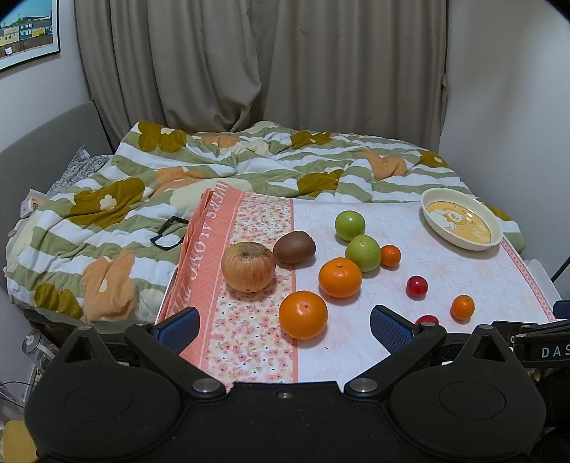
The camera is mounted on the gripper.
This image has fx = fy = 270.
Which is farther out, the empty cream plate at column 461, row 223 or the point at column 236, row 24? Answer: the point at column 236, row 24
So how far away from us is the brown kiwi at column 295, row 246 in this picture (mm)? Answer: about 395 millimeters
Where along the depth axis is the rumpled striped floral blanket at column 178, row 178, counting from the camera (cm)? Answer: about 94.9 centimeters
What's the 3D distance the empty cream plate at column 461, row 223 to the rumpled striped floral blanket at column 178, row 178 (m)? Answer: about 0.946 meters
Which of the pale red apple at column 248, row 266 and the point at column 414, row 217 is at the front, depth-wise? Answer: the pale red apple at column 248, row 266
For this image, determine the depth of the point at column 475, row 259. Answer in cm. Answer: about 41.2 centimeters
